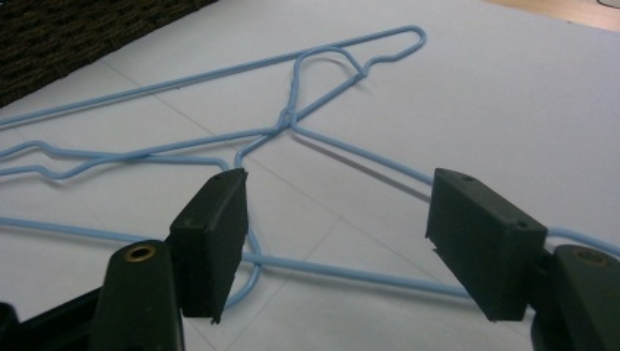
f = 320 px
Query: At what distance from the camera does pixel (515, 199) appear? Reply in plain English.
Result: Estimated at 183 mm.
Query: What is the direct line distance between pixel (515, 199) and pixel (189, 223)? Reply in plain English.
Result: About 185 mm, straight-line.
Query: For this photo, is pixel (534, 239) or pixel (262, 81) closer to the camera? Reply in plain English.
Result: Pixel (534, 239) sits closer.
